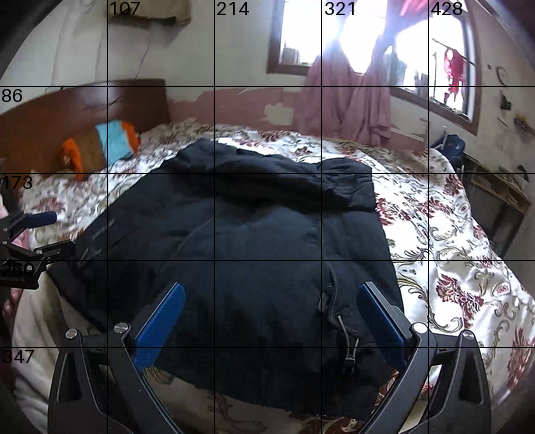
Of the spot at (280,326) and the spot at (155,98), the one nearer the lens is the spot at (280,326).
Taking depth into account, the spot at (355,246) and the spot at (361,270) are 5.1 centimetres apart.
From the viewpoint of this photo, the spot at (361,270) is 22.8 centimetres away.
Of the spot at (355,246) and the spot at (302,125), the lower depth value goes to the spot at (355,246).
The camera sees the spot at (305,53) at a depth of 110.5 centimetres.
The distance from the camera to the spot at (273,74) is 121.6 centimetres.
